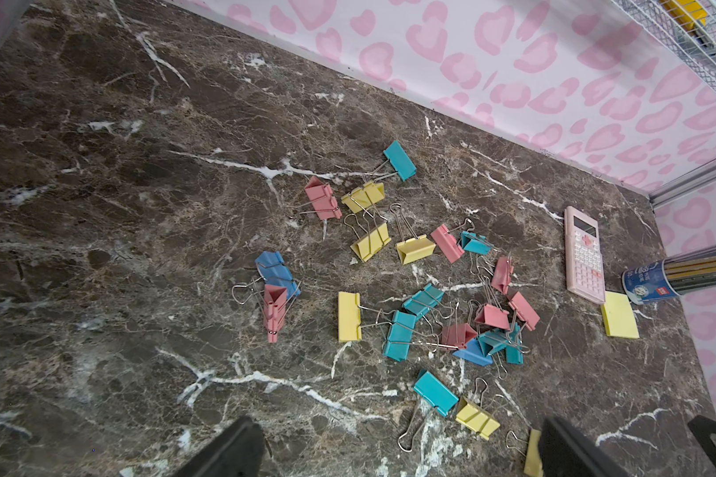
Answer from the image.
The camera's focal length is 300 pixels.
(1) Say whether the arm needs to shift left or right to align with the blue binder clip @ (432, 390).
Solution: right
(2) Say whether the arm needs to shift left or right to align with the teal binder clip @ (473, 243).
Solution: right
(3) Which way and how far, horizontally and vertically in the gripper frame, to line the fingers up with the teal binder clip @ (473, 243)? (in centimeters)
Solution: right: 10.6 cm and down: 8.3 cm
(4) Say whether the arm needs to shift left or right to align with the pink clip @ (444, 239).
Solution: right
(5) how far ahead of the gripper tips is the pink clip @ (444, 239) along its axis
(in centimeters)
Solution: approximately 32.6 cm
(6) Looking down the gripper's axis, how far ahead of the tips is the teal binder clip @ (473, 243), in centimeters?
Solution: approximately 33.6 cm
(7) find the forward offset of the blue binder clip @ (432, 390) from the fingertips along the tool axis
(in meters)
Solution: approximately 0.186 m
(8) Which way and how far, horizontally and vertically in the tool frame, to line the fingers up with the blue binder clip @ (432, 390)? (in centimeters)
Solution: right: 3.7 cm and down: 19.3 cm
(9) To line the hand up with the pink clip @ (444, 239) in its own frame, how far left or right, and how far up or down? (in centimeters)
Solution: right: 6.1 cm and down: 7.3 cm
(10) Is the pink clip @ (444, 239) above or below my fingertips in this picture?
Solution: above
